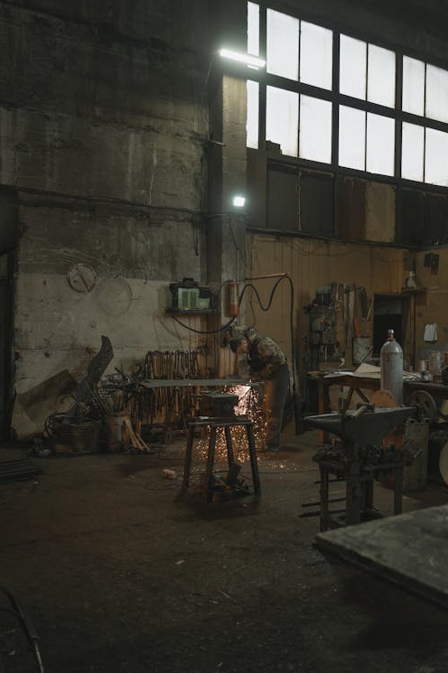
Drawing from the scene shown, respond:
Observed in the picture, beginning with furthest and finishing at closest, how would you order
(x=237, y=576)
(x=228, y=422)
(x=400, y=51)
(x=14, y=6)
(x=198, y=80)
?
(x=400, y=51) > (x=198, y=80) > (x=14, y=6) > (x=228, y=422) > (x=237, y=576)

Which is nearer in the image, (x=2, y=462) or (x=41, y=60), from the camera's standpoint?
(x=2, y=462)

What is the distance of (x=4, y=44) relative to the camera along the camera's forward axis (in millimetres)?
8067

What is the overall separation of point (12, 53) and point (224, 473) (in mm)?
6655

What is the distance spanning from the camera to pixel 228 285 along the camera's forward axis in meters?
9.51

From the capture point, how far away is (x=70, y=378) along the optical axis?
28.2 ft

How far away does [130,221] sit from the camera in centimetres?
909

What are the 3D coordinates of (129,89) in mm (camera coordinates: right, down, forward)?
(-1522, -3976, 9067)

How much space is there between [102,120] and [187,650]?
790 centimetres

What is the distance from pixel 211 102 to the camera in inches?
386

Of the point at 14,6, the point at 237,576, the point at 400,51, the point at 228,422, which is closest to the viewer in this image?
the point at 237,576

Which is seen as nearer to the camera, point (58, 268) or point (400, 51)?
point (58, 268)

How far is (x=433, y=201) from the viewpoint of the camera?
12.7 m

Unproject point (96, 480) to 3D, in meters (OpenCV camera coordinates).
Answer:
(-1.47, 1.65, 6.48)

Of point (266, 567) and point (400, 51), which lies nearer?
point (266, 567)

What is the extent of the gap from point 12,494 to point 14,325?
10.1 ft

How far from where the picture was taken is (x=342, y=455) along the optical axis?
14.5ft

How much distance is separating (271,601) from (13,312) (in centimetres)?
605

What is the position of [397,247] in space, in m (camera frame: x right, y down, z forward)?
(3.69, -1.88, 11.92)

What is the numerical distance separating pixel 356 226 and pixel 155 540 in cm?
865

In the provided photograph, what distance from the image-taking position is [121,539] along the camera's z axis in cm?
461

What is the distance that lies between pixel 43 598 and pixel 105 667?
2.91 feet

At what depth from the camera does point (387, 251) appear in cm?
1181
